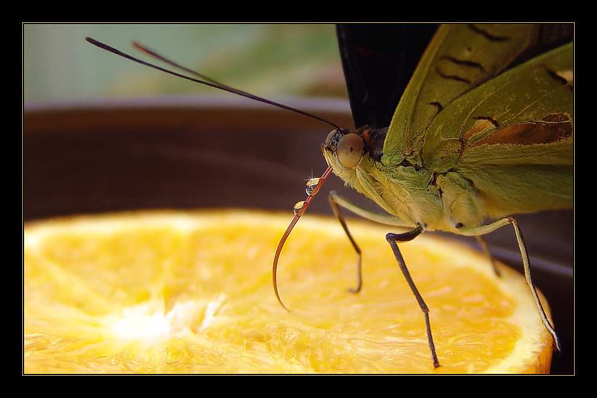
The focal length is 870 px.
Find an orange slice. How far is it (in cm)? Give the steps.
Position in the image: (240, 312)
Opposite edges: (27, 286), (537, 315)
Apparent span = √((537 - 27)² + (315 - 286)²) = 511 px
Physical span ≈ 5.3 cm
Depth = focal length × physical span / apparent span = 870 × 5.3 / 511 = 9.0 cm
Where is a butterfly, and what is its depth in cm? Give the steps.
Position in the image: (449, 132)
Opposite edges: (91, 42), (572, 118)
Apparent span = √((572 - 91)² + (118 - 42)²) = 487 px
Physical span ≈ 4.5 cm
Depth = focal length × physical span / apparent span = 870 × 4.5 / 487 = 8.0 cm
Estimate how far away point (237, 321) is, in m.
0.09
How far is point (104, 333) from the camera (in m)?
0.08
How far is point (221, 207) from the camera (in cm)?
11.5
